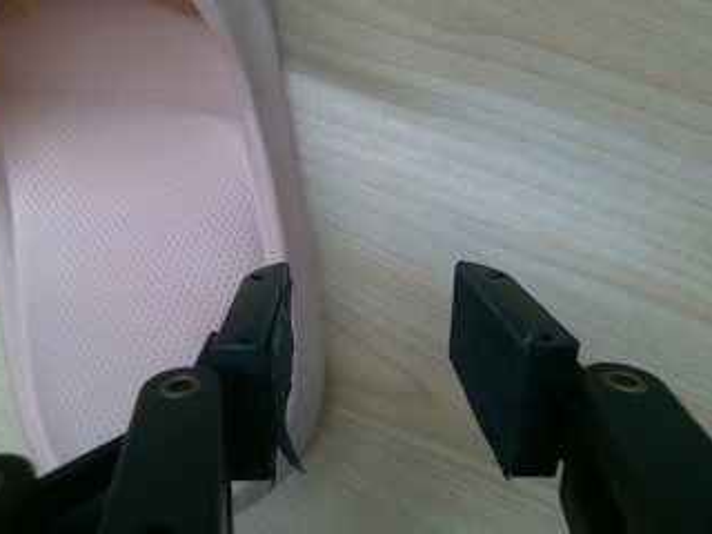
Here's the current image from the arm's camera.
Input: Answer this for the image: the point at (535, 503) closer to the camera than the point at (499, 412)?
Output: No
Input: Answer this for the image: the point at (434, 181) closer to the camera than the point at (588, 428)?
Output: No
Input: Answer this for the image: the point at (370, 65) closer to the camera than the point at (568, 426)?
Output: No
Input: Find the distance between the point at (675, 299) and the camera.
Output: 6.3 inches
